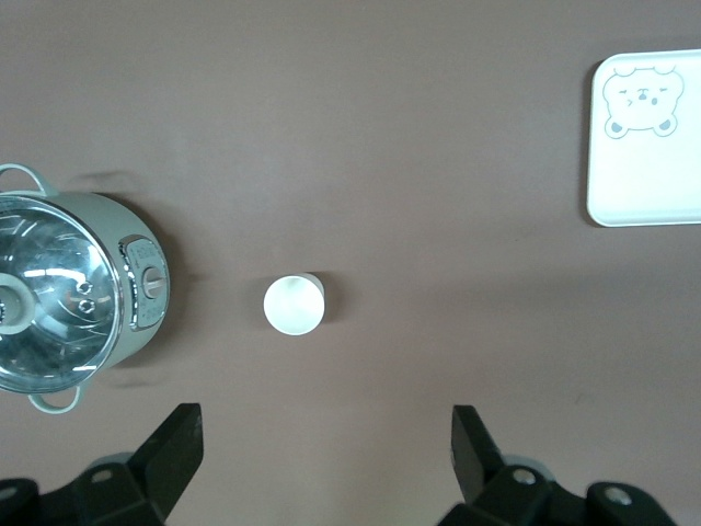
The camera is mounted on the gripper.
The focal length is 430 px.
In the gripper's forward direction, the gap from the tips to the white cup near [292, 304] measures 37 cm.
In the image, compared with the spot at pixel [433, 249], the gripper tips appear lower.
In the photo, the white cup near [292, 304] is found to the left of the gripper.
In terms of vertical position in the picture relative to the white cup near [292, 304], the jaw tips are further down.
